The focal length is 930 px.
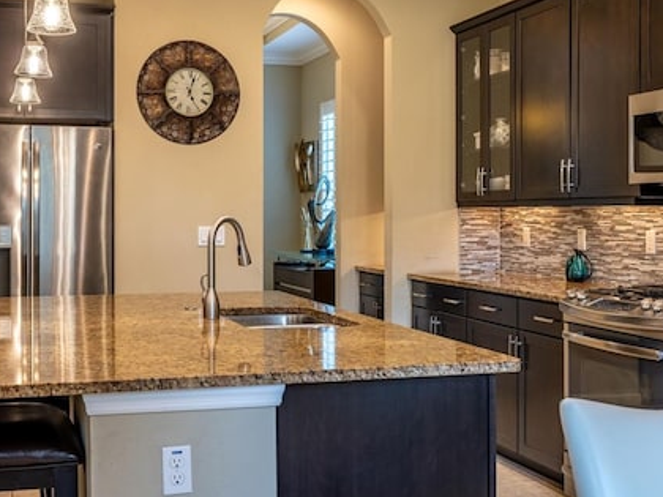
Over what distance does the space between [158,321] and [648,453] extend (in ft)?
6.84

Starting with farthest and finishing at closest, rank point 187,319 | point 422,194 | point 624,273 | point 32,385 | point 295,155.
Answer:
point 295,155 → point 422,194 → point 624,273 → point 187,319 → point 32,385

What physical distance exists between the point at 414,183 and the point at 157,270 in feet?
5.51

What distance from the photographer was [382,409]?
2264 mm

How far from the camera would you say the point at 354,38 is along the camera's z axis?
6.41 meters

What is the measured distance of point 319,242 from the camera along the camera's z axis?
8580mm

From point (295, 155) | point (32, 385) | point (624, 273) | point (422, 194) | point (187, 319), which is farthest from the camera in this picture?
point (295, 155)

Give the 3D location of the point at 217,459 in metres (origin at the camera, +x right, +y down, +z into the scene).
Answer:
(-0.27, 0.49, 2.16)

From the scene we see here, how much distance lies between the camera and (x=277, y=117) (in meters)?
9.83

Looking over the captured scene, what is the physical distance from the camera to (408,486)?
7.49 ft

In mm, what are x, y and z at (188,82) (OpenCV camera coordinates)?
(-822, -952, 5338)

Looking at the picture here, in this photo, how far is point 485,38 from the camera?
5461mm

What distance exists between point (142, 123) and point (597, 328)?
9.13 feet

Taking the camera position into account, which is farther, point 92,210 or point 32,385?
point 92,210

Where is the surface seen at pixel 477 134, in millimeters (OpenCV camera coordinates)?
(868, -677, 5589)

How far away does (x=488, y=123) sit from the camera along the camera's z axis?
5.45 metres

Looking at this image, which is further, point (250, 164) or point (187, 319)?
point (250, 164)

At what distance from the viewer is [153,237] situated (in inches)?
208

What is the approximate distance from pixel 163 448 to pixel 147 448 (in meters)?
0.04

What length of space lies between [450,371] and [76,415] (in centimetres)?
122

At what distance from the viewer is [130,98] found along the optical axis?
17.2 feet

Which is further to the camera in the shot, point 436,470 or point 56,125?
point 56,125

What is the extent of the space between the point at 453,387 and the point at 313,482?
42cm
